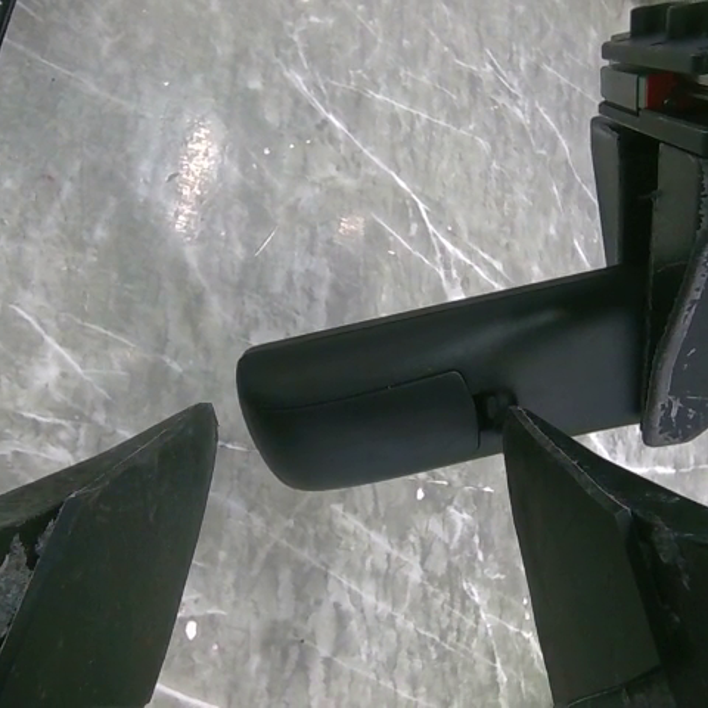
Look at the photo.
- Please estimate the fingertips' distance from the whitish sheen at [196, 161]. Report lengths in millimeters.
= 187
